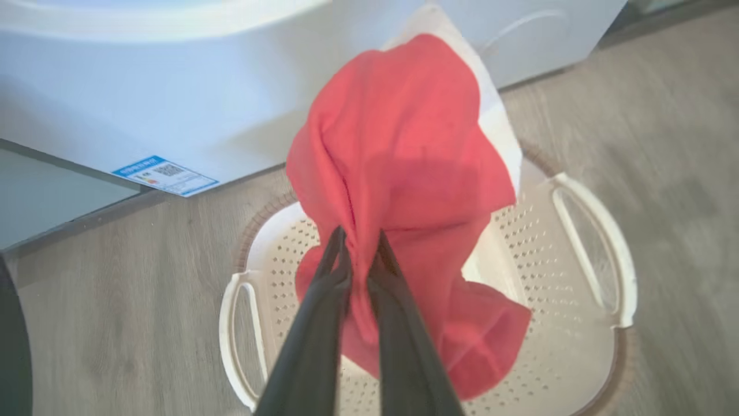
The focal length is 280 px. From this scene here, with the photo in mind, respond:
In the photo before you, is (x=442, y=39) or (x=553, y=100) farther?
(x=553, y=100)

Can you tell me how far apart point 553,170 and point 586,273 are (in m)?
0.082

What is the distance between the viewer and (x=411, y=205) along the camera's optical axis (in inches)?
3.84

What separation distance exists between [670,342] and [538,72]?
0.343m

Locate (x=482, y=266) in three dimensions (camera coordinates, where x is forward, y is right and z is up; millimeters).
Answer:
(342, 138, -78)

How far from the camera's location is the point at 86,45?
0.180 metres

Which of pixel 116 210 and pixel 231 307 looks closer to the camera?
pixel 231 307

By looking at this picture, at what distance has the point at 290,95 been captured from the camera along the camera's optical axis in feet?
0.926

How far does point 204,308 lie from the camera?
42.2 cm

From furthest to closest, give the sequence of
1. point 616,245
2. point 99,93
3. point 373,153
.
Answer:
point 99,93 > point 616,245 > point 373,153

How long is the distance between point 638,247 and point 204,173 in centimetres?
54.9

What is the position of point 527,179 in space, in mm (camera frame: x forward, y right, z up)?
(242, 136, 18)

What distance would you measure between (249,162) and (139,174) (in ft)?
0.431

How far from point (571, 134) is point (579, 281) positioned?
0.764 ft

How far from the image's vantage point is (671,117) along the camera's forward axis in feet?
1.131

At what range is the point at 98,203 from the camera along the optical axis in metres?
0.393

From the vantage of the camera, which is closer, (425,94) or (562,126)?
(425,94)

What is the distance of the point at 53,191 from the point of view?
33.5 cm

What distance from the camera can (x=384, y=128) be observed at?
0.276 feet

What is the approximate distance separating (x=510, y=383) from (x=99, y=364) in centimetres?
61.3

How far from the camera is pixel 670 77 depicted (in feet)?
1.171

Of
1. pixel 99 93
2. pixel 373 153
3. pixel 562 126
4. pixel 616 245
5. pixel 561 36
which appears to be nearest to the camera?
pixel 373 153

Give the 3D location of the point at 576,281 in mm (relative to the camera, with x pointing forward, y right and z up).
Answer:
(224, 167, -64)
